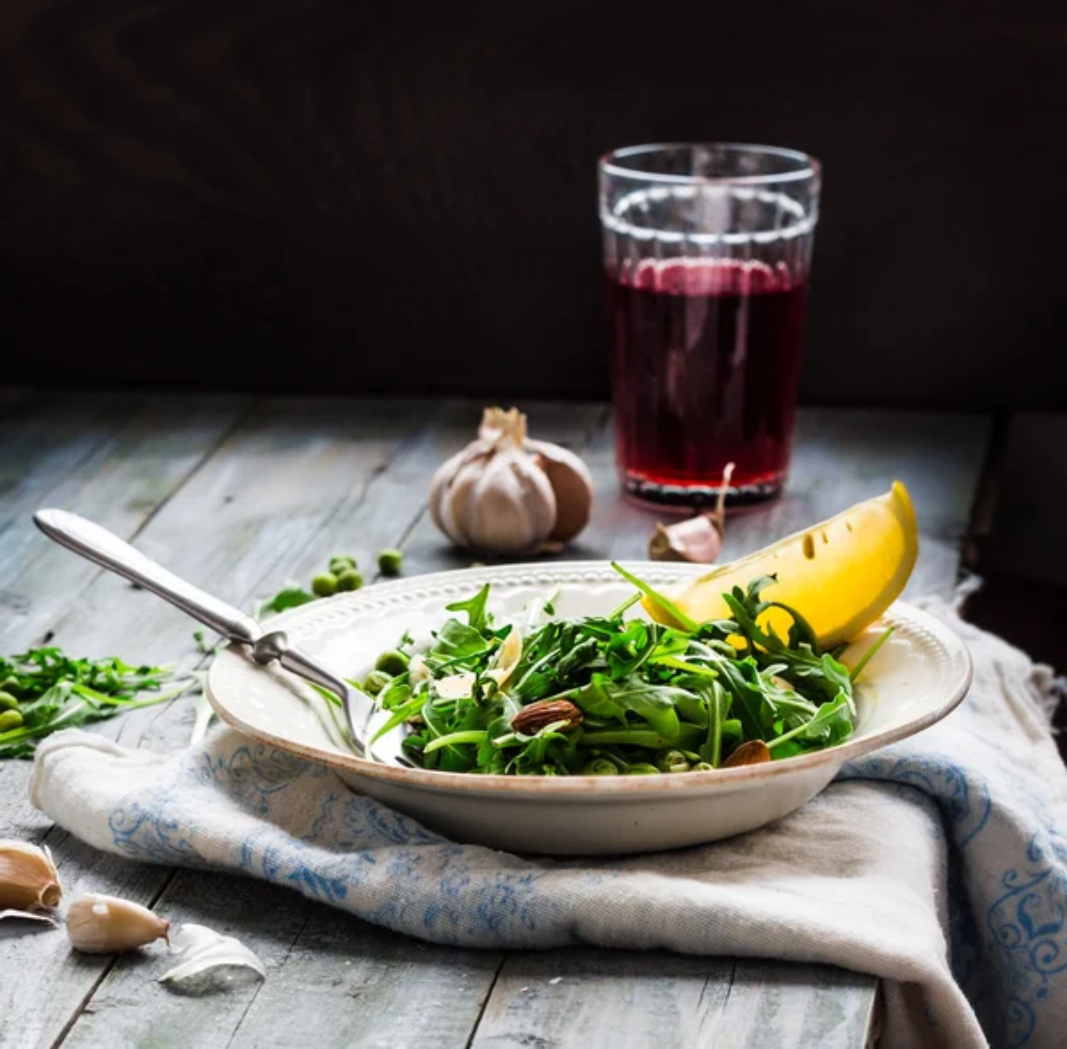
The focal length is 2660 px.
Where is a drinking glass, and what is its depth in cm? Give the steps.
Location: (706, 313)
Edge pixels: (703, 502), (710, 146)
Size in pixels = sqrt((710 - 703)^2 + (502 - 146)^2) = 356 px
Actual size: about 13.7 cm
Depth = focal length * actual size / size in pixels = 2660 * 13.7 / 356 = 102.4 cm
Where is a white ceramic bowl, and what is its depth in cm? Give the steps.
Location: (571, 802)
Edge pixels: (208, 696), (939, 717)
Size in pixels = sqrt((939 - 208)^2 + (717 - 696)^2) = 731 px
Actual size: about 19.6 cm
Depth = focal length * actual size / size in pixels = 2660 * 19.6 / 731 = 71.3 cm
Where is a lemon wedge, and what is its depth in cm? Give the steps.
Location: (822, 569)
Edge pixels: (651, 616), (918, 541)
Size in pixels = sqrt((918 - 651)^2 + (616 - 541)^2) = 277 px
Actual size: about 8.0 cm
Depth = focal length * actual size / size in pixels = 2660 * 8.0 / 277 = 76.8 cm
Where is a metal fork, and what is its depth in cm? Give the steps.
Location: (205, 612)
Edge pixels: (38, 512), (379, 758)
Size in pixels = sqrt((379 - 38)^2 + (758 - 512)^2) = 420 px
Actual size: about 12.3 cm
Depth = focal length * actual size / size in pixels = 2660 * 12.3 / 420 = 77.9 cm
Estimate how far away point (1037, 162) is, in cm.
119.6
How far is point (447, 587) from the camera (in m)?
0.829
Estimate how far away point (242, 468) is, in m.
1.123
